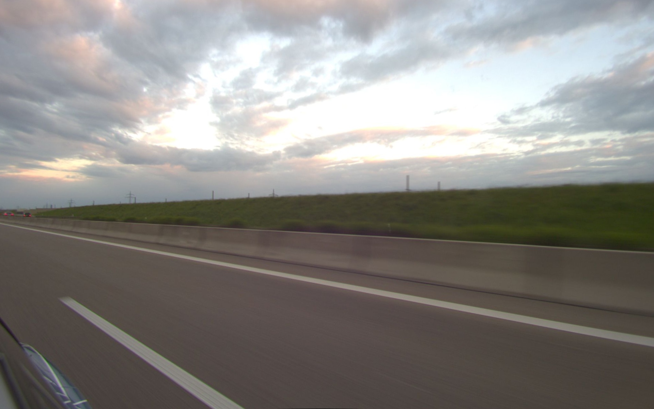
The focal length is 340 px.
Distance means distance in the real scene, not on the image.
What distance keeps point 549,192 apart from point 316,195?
26.0 m

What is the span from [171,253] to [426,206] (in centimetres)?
2578

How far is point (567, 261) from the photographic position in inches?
204

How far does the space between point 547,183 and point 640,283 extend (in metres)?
27.6

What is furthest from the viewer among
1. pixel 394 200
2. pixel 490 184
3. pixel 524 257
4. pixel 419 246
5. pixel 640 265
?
pixel 394 200

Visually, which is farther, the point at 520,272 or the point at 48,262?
the point at 48,262

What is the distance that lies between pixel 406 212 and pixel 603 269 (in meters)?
28.3

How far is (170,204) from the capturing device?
247 feet

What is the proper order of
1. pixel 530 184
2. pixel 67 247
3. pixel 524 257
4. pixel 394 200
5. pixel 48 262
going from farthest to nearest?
pixel 394 200
pixel 530 184
pixel 67 247
pixel 48 262
pixel 524 257

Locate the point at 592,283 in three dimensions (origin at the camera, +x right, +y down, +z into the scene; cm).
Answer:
(395, 114, 496)

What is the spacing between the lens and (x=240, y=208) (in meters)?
52.9

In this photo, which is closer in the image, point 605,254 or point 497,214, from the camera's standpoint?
point 605,254

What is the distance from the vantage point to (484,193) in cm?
3087

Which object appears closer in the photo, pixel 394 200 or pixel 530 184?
pixel 530 184

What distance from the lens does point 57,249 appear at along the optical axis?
46.7ft

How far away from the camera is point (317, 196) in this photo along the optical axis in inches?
1765

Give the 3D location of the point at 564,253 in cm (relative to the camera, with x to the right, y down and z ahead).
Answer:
(375, 74, 524)

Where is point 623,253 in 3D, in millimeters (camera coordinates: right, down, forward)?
(4258, 684, 4797)

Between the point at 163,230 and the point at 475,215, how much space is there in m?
23.8

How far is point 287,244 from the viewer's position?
930 centimetres

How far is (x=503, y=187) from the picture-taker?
99.6ft

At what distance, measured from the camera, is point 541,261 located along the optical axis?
17.8 feet

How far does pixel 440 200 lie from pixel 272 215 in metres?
22.2
